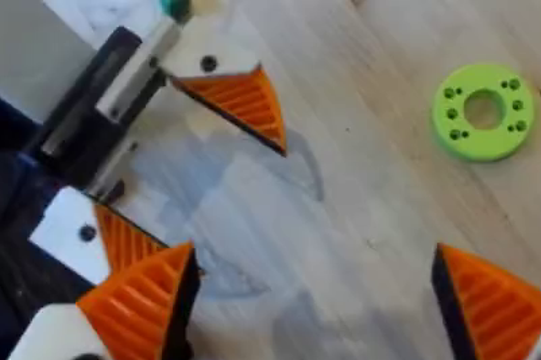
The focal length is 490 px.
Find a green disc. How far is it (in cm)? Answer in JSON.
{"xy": [480, 80], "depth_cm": 44.3}
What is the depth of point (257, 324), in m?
0.468
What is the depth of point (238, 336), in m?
0.470
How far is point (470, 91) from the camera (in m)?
0.443
